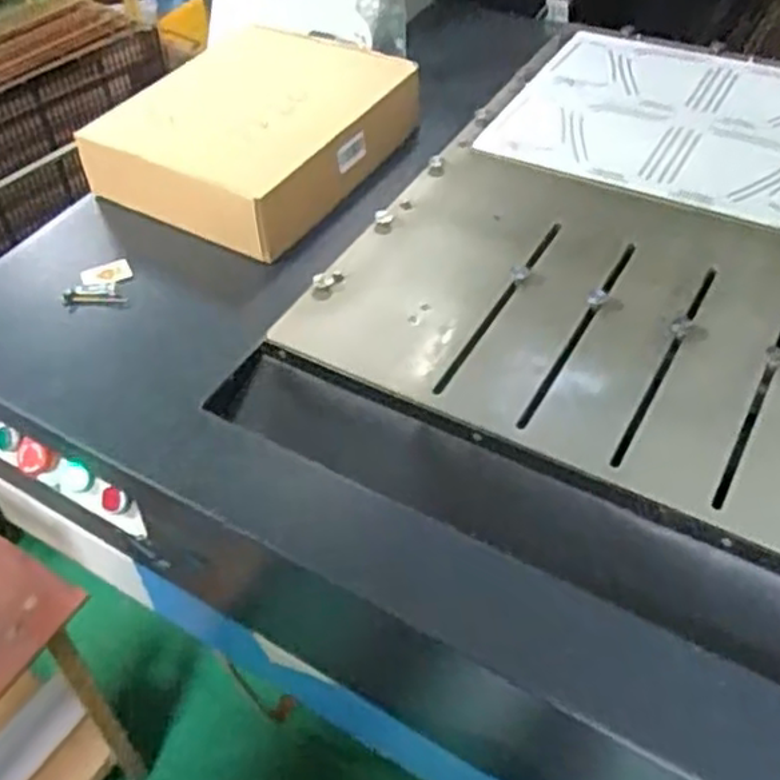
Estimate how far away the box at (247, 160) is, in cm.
101.3
